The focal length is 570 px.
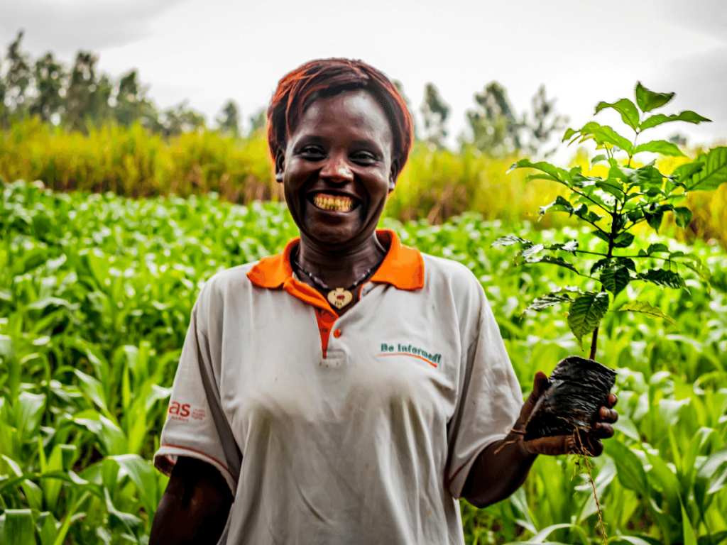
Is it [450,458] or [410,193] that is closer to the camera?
[450,458]

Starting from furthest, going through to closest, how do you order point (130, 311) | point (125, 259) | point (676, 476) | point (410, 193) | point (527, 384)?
1. point (410, 193)
2. point (125, 259)
3. point (130, 311)
4. point (527, 384)
5. point (676, 476)

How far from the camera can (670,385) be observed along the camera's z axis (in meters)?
2.58

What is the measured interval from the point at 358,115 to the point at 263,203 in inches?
309

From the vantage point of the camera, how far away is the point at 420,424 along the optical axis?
1116 millimetres

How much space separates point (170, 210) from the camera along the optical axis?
267 inches

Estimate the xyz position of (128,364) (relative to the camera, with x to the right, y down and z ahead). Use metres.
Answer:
(-1.07, 0.42, 2.61)

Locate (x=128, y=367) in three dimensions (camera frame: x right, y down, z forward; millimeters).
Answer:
(-1114, 449, 2707)

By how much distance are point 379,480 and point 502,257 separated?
4010mm

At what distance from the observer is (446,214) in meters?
7.86

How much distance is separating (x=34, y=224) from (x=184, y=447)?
471 centimetres

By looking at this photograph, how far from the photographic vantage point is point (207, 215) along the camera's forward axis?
6.36 m

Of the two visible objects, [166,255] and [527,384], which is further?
[166,255]

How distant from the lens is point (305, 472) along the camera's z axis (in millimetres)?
1086

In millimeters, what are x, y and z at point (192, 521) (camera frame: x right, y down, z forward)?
(-349, 508, 1164)

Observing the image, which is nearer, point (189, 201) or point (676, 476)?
point (676, 476)

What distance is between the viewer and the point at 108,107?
28562mm

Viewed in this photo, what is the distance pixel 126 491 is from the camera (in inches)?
76.0

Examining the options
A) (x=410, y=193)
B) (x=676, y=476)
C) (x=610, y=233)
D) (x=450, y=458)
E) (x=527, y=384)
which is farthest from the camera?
(x=410, y=193)

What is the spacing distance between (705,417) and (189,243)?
12.5 ft

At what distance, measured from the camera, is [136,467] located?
182cm

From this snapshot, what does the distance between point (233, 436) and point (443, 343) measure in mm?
486

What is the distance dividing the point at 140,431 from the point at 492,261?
3329 millimetres
